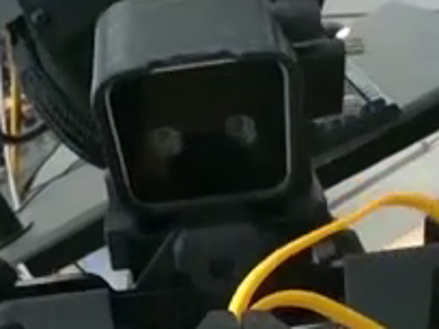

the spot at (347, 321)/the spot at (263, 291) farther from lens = the spot at (263, 291)
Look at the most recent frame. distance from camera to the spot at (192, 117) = 169 mm
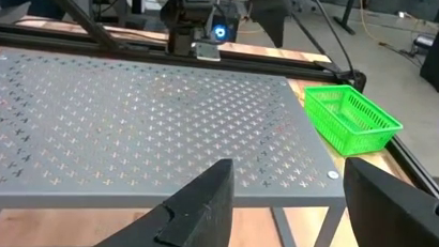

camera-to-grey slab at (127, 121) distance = 311 mm
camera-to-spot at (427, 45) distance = 3916 mm
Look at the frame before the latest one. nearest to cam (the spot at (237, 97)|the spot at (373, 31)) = the spot at (237, 97)
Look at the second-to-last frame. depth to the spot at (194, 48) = 162 mm
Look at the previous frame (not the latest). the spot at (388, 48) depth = 1114 mm
